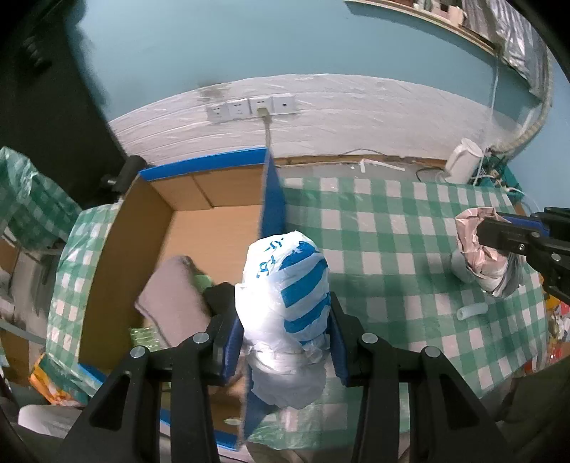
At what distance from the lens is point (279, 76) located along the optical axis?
594mm

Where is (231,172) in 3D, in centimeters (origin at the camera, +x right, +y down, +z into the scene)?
(-7.0, -9.1, 27.9)

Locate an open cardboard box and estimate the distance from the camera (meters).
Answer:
[214,228], 0.340 meters

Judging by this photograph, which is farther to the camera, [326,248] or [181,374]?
[326,248]

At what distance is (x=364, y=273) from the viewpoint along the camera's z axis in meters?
0.29

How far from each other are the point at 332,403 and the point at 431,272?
0.24 meters

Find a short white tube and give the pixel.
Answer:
(472, 312)

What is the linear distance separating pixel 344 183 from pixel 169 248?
1.038 feet

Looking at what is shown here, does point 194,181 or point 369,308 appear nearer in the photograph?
point 369,308

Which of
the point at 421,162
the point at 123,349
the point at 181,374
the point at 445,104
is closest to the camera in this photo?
the point at 181,374

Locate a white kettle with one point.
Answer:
(463, 160)

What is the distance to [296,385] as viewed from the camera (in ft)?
0.30

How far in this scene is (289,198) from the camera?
34.2cm

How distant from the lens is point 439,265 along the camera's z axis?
292 mm

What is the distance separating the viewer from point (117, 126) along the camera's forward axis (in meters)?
0.67

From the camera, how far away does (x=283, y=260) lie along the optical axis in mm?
92

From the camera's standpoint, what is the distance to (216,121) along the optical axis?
744mm

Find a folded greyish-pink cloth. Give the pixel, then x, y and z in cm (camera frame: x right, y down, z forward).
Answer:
[175,303], at (-12.8, 7.4, 22.8)

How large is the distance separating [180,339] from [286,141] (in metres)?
0.84

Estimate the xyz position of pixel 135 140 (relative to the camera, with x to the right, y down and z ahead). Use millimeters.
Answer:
(-684, -459, 762)

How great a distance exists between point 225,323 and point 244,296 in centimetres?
1.5
